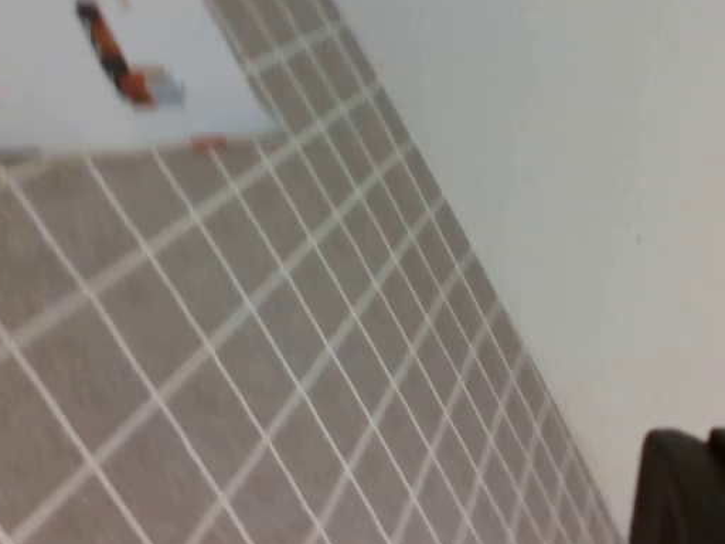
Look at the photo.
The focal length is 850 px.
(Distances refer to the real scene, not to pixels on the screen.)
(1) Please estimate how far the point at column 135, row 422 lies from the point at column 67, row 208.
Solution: Somewhere around 0.076 m.
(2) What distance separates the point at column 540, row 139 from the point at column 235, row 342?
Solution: approx 0.281 m
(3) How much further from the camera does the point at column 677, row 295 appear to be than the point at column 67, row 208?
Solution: Something like 0.284 m.
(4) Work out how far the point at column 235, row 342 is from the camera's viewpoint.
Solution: The depth is 0.346 m.
